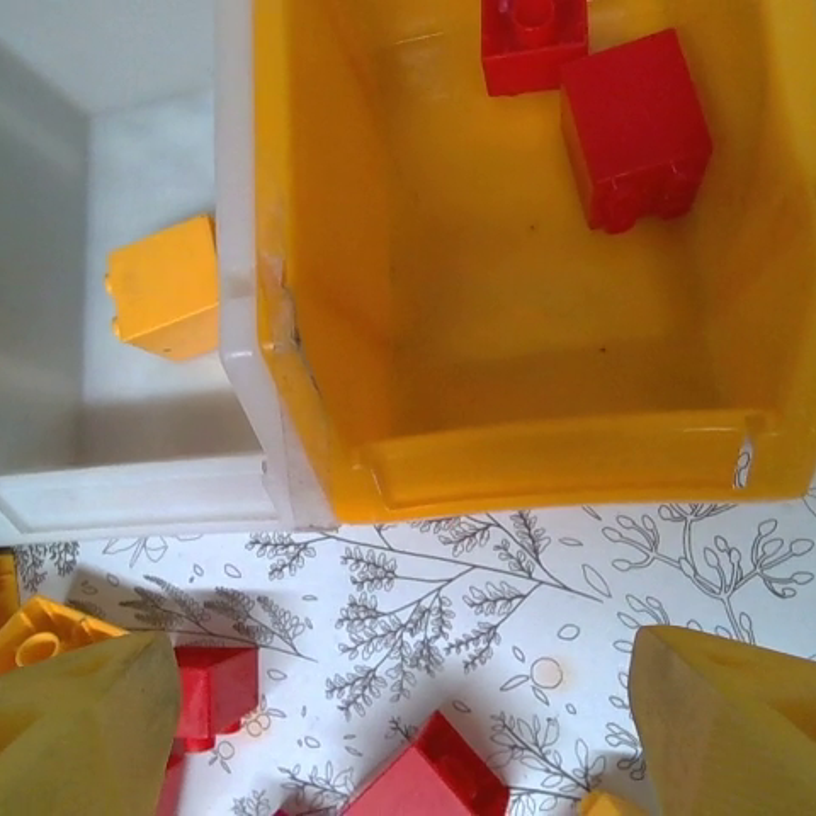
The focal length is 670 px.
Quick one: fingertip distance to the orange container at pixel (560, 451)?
Around 84 mm to the orange container at pixel (560, 451).

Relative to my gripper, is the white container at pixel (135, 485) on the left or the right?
Hmm, left.

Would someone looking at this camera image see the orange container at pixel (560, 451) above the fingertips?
Yes.

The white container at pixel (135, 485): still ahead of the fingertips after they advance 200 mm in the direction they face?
No.

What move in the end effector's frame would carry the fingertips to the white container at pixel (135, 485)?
The hand-frame displacement from the fingertips to the white container at pixel (135, 485) is 76 mm left, 30 mm down and 96 mm forward.

